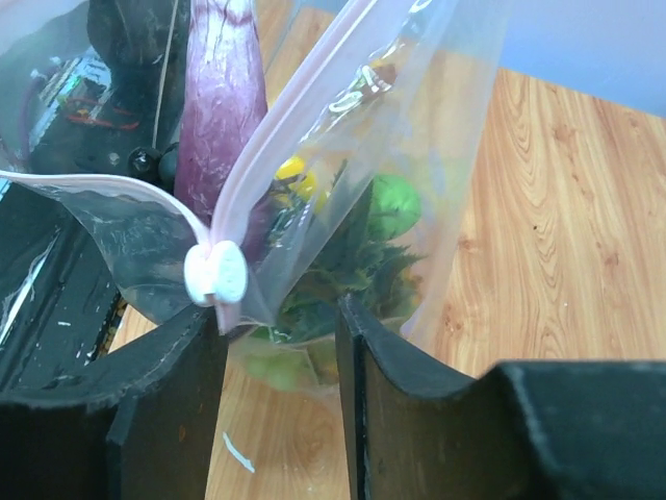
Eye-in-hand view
Question: what depth is the spot at pixel (90, 455) at
Report lengths in millimeters.
Answer: 58mm

Question: How far away does the spot at pixel (647, 321) sit from the point where this was shot in millimeters?
Answer: 478mm

Question: Please tell me the depth of the spot at pixel (575, 251) as seen from the camera. Report lengths in millimeters.
Answer: 500mm

Question: How far does the spot at pixel (214, 350) lie from the point of view of this shot in millimeters?
Answer: 133mm

Question: The spot at pixel (231, 442) — depth in millimeters?
Answer: 313mm

